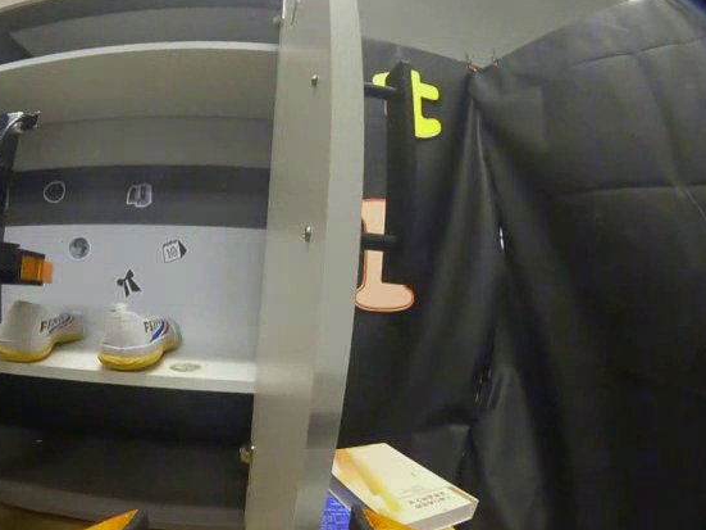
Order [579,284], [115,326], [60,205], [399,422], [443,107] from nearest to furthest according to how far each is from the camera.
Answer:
[115,326] < [60,205] < [579,284] < [399,422] < [443,107]

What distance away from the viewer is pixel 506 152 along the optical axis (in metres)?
1.087

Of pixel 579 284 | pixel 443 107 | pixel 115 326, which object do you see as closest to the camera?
pixel 115 326

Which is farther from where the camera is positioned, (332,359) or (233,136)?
(233,136)

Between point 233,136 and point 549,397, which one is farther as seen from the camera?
point 549,397

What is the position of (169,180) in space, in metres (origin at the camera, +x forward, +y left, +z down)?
(0.643, 0.300, -0.176)

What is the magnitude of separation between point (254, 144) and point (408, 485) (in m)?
0.728

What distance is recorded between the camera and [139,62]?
0.437m

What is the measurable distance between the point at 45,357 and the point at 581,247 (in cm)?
99.0

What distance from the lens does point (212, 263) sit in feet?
2.161

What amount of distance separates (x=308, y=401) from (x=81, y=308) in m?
0.607

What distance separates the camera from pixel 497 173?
3.705 feet

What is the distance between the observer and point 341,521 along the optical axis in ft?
1.645

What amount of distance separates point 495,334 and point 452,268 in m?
0.233

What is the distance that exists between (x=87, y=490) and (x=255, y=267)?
1.553 feet

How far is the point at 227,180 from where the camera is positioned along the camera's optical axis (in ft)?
2.203

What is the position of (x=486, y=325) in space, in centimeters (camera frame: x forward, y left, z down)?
(108.5, -37.3, 16.9)

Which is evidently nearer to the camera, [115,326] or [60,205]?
[115,326]

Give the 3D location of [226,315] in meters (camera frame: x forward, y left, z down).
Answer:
(0.661, 0.212, 0.093)

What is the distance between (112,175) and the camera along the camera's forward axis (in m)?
0.613

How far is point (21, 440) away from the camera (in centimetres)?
41.6

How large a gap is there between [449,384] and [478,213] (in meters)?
0.541

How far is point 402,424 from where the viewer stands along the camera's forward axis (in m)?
1.021
